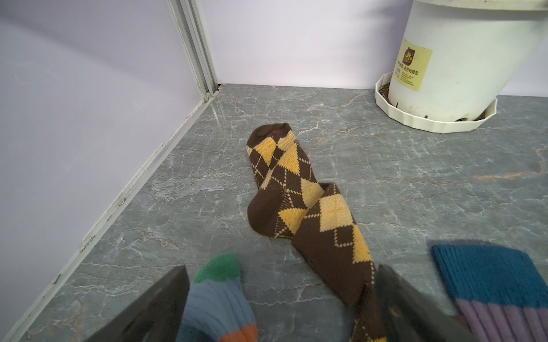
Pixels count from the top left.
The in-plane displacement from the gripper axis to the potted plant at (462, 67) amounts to 22 cm to the right and 9 cm up.
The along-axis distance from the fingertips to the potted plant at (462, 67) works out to 19 cm.
